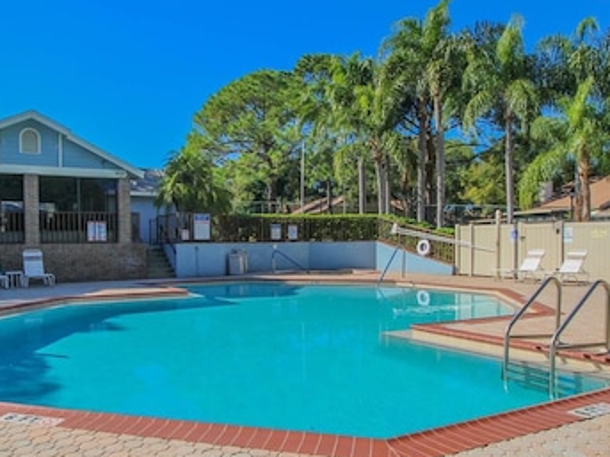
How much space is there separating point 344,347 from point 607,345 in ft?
12.8

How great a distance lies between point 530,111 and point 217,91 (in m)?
19.7

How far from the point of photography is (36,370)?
7.83m

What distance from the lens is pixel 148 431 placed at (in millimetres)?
4328

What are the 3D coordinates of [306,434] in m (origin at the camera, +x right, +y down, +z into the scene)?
(0.00, 1.60, 4.46)

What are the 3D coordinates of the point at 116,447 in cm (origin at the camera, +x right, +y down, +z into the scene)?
(-136, 158, 394)

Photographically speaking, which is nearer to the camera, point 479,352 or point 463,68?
point 479,352

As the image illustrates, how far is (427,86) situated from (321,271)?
28.6 ft

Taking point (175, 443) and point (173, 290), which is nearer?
point (175, 443)

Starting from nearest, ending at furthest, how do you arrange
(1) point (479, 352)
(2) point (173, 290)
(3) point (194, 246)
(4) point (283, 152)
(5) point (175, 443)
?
(5) point (175, 443)
(1) point (479, 352)
(2) point (173, 290)
(3) point (194, 246)
(4) point (283, 152)

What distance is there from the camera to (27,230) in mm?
18353

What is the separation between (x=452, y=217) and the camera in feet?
117

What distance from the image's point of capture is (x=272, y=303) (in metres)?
16.0

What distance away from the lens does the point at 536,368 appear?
8.23 metres

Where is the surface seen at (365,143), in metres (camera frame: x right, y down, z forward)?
(2.68, -3.97, 28.39)

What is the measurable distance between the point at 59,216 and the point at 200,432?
1827 centimetres

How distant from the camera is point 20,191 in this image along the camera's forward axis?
1996 cm

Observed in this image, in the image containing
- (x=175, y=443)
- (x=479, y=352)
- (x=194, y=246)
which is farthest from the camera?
(x=194, y=246)

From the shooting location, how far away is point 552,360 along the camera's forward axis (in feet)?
23.1

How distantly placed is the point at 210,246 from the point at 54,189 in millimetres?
6313

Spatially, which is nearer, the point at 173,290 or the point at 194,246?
the point at 173,290

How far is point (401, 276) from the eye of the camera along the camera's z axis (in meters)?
22.0

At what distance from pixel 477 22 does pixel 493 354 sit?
20.4 metres
